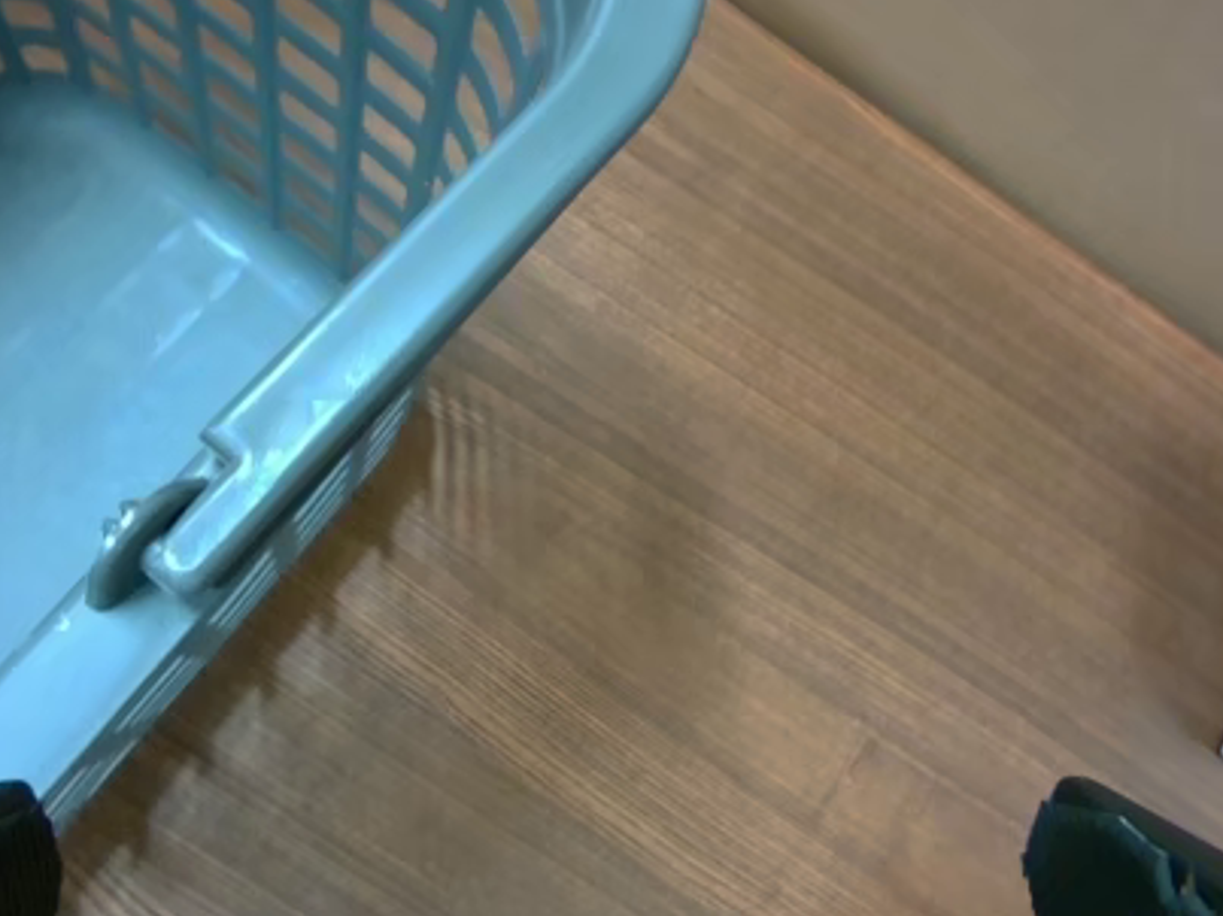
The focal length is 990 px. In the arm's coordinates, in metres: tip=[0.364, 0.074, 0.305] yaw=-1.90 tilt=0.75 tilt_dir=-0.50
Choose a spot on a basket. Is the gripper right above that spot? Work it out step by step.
Basket: pixel (56, 210)
Going straight down, the gripper lands at: (422, 783)
Error right in the picture ~ -0.162 m
Error up in the picture ~ 0.225 m
Picture right, in the arm's axes = (cos(yaw), sin(yaw)) = (cos(-1.90), sin(-1.90)) = (-0.323, -0.946)
Picture up, in the arm's axes = (-sin(yaw), cos(yaw)) = (0.946, -0.323)
Move = error right * picture right + error up * picture up = -0.162 * (-0.323, -0.946) + 0.225 * (0.946, -0.323) = (0.265, 0.081) m
Goal = tip + move = (0.364, 0.074) + (0.265, 0.081) = (0.629, 0.155) m
Length of the move = sqrt(0.265**2 + 0.081**2) = 0.277 m
Lined up (within 0.02 m)? 0.277 >= 0.02, so no
